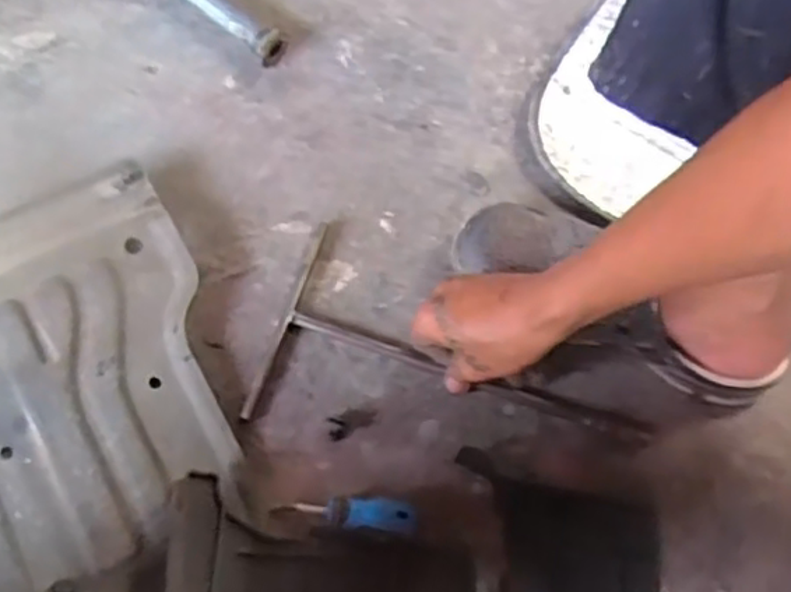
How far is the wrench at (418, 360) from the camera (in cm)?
64.5
